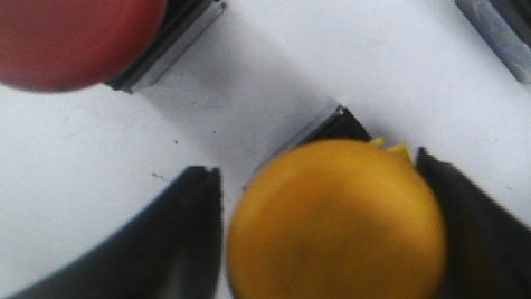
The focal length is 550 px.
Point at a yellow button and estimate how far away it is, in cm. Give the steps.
Location: (335, 254)
Opposite edges: (227, 254), (445, 238)
Apparent span = √((445 − 227)² + (254 − 238)²) = 219 px
Real span ≈ 3.7 cm
Distance from the camera = focal length × real span ÷ apparent span = 550 × 3.7 ÷ 219 = 9.3 cm
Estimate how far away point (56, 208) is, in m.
0.166
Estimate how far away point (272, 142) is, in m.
0.168
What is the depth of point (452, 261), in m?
0.095
